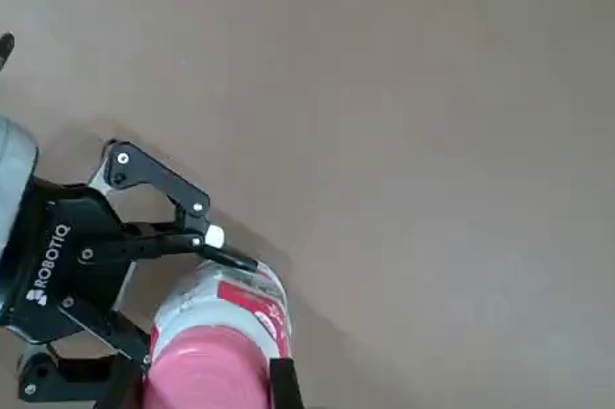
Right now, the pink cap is 0.8 inches from the gripper tips.
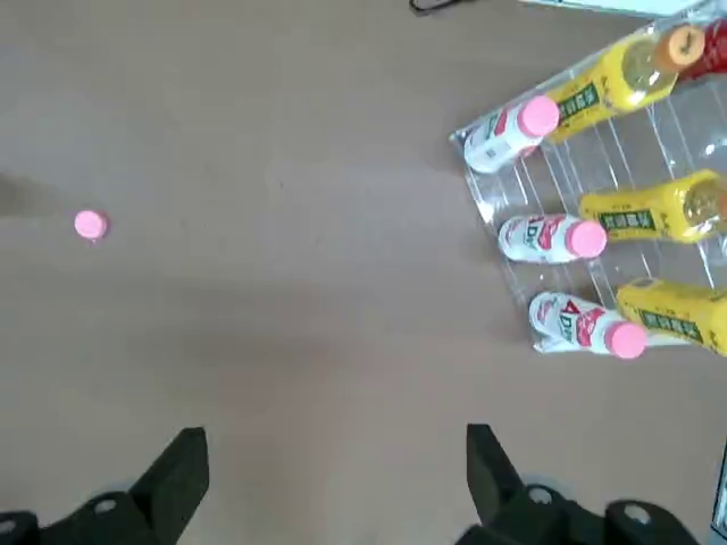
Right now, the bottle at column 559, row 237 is 16.1 inches from the gripper tips.
